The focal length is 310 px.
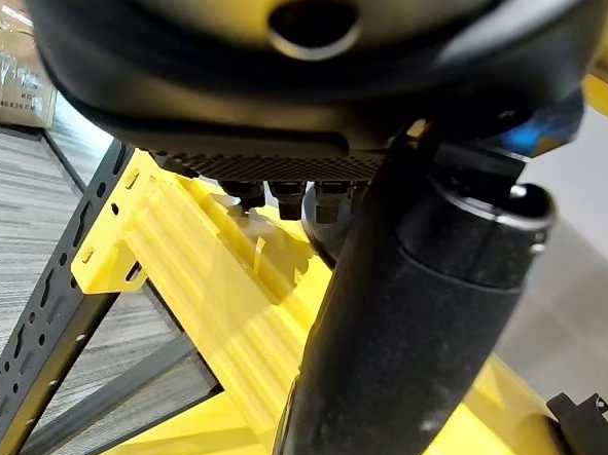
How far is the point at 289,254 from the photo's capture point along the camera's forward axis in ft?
0.50

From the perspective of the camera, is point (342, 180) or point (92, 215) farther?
point (92, 215)

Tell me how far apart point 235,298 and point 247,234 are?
3.0 centimetres

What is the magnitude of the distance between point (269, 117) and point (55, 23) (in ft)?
0.10

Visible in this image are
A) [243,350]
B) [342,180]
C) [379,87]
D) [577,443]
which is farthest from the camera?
[577,443]

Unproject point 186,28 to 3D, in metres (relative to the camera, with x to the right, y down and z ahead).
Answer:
(-0.016, -0.027, 0.044)

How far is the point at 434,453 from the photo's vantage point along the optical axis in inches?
4.80

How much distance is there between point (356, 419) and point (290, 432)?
0.03 meters

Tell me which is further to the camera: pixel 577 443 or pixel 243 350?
pixel 577 443

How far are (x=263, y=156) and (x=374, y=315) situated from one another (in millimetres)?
41

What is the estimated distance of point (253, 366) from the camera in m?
0.13

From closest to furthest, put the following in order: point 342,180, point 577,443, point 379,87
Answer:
point 379,87
point 342,180
point 577,443

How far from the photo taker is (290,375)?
0.396ft

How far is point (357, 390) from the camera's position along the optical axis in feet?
0.21

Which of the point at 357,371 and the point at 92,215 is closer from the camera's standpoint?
the point at 357,371

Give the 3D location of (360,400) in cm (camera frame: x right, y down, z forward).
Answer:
(1.2, 3.7, 6.4)

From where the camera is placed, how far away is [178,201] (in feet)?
0.52

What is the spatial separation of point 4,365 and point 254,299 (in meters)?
0.30

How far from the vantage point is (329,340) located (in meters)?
0.07

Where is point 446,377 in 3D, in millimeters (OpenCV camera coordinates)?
(28, 29, 58)

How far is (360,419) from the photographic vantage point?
6.6 centimetres

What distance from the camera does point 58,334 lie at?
24.0cm

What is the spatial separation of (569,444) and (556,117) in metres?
0.26
